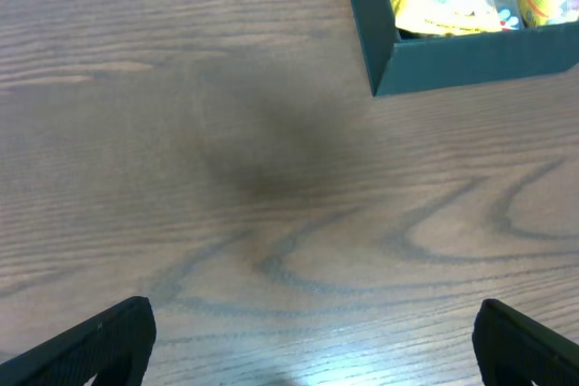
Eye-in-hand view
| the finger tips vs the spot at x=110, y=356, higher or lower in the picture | higher |
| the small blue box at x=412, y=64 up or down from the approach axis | up |
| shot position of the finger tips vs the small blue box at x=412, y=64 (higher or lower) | lower |
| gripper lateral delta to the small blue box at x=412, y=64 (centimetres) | right by 8 |
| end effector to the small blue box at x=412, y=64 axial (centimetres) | 24 |
